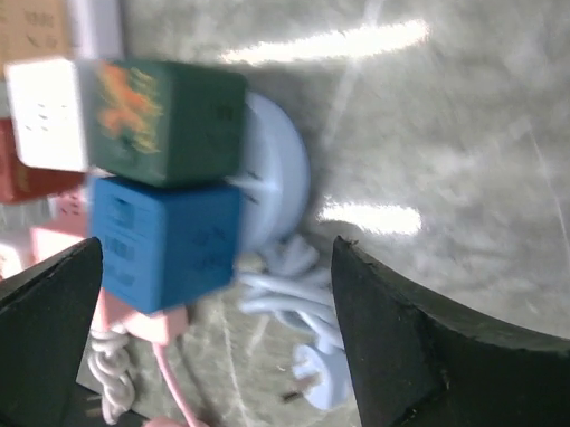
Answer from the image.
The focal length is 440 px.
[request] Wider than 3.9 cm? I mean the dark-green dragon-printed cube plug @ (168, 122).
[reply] yep
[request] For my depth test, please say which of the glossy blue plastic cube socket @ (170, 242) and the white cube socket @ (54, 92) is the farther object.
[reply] white cube socket
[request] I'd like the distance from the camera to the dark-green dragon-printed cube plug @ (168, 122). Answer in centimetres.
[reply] 19.1
